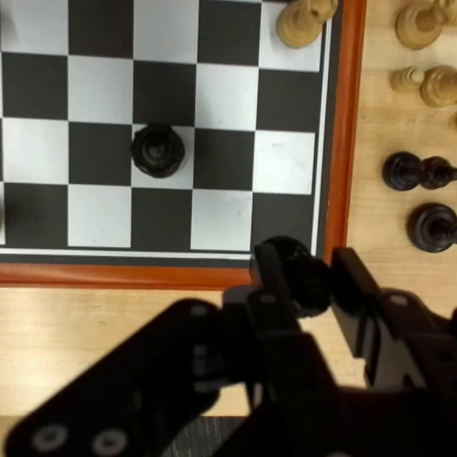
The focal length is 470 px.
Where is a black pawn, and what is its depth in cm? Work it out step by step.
Pixel: (436, 230)
Opposite edges: (425, 204), (444, 249)
Size in the image = √((444 - 425)² + (249 - 204)²) = 49 px
True size ≈ 3.5 cm
Distance from the camera = focal length · true size / size in the image = 470 · 3.5 / 49 = 33.6 cm
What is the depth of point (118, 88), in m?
0.294
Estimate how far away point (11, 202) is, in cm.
29.8
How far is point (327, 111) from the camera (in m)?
0.310
